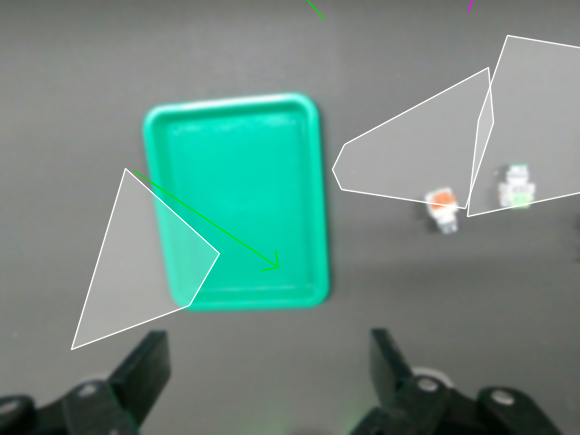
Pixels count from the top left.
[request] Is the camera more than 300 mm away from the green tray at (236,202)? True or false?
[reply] true
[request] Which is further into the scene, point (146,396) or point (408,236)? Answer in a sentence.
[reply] Point (408,236) is further away.
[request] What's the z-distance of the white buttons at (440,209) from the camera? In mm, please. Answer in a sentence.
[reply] The camera is 510 mm from the white buttons at (440,209).
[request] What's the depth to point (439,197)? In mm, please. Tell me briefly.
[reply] Roughly 511 mm from the viewpoint.
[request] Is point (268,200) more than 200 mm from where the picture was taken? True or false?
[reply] true
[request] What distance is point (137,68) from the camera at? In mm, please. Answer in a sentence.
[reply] Point (137,68) sits about 535 mm away.
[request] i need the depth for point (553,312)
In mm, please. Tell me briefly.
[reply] 563 mm or so.
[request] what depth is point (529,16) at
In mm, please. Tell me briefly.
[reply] Close to 472 mm.
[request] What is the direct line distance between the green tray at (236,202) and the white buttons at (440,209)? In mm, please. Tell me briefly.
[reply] Just about 313 mm.
